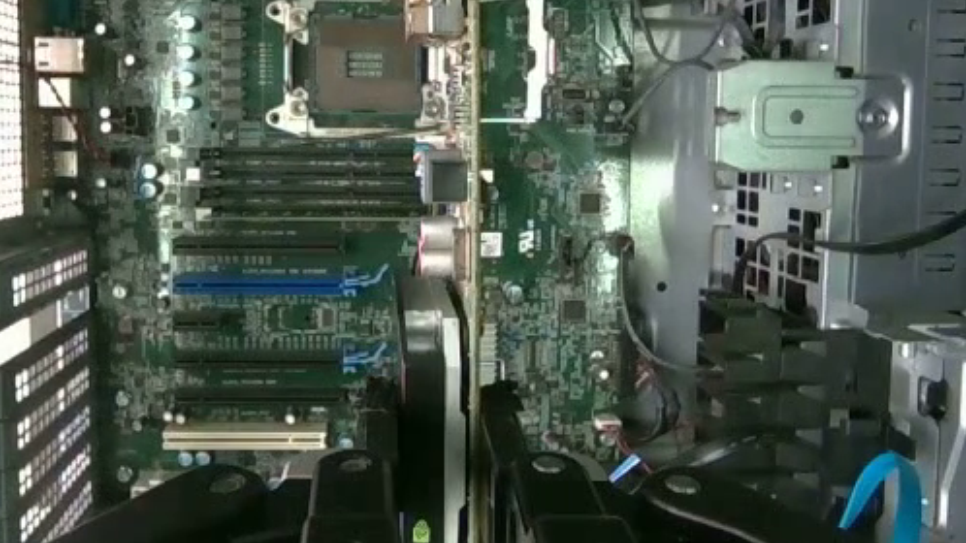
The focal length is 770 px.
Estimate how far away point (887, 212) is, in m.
0.340
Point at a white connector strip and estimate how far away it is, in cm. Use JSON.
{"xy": [245, 439], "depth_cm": 40.1}
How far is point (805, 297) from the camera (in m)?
0.358
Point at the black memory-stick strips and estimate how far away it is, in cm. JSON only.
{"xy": [301, 181], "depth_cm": 40.5}
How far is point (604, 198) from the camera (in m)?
0.413
